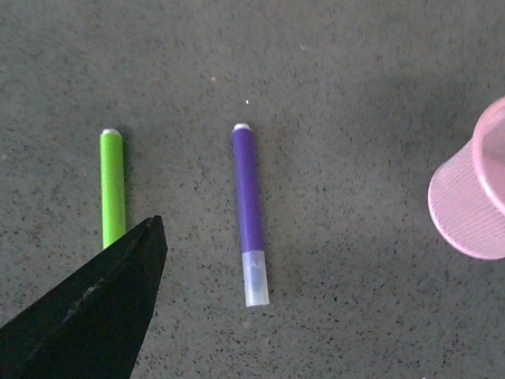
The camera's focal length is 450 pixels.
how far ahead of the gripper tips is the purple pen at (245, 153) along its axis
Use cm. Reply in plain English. The fingertips would draw even with the purple pen at (245, 153) after a forward move of 21 centimeters.
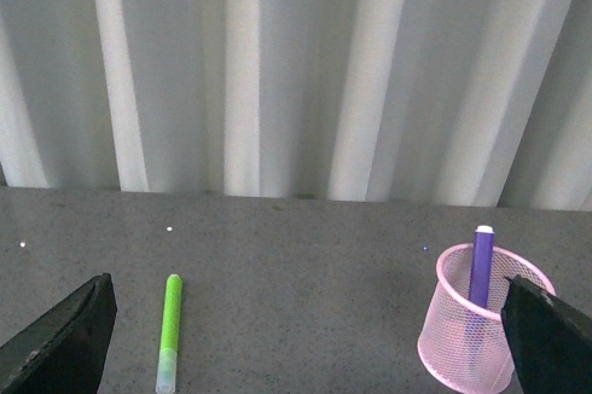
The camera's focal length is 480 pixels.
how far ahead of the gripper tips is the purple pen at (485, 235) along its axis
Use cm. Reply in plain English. The fingertips would draw even with the purple pen at (485, 235) after a forward move of 26 centimeters.
